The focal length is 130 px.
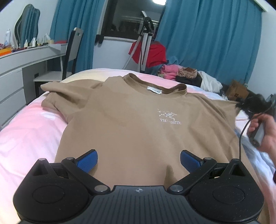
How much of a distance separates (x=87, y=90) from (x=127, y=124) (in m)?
0.160

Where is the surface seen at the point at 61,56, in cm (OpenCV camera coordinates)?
(-96.4, -79.5, 125.0)

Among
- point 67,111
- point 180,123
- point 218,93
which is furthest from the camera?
point 218,93

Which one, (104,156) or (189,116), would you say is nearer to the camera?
(104,156)

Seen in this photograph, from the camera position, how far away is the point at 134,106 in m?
0.312

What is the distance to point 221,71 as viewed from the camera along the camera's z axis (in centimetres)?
148.0

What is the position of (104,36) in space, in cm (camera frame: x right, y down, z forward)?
(-45.7, -112.0, 139.8)

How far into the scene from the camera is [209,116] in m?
0.349

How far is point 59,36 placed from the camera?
1.229 meters

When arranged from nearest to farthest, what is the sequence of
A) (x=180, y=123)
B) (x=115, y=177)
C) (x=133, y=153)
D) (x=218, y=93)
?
(x=115, y=177), (x=133, y=153), (x=180, y=123), (x=218, y=93)

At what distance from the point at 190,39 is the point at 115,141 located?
1.656 metres

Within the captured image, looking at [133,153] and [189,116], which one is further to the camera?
[189,116]

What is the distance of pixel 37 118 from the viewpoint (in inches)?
8.64

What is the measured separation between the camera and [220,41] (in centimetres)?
125.6

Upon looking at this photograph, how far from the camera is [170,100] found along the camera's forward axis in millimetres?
386

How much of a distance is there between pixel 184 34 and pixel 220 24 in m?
0.606

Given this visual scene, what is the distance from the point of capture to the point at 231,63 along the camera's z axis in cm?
139.1

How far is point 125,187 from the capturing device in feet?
0.198

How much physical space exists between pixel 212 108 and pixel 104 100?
1.102 ft

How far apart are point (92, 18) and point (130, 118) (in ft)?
5.309

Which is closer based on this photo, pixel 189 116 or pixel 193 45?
pixel 189 116

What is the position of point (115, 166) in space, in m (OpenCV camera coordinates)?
(-0.032, 0.064, 0.172)

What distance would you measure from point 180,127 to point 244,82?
2165 mm
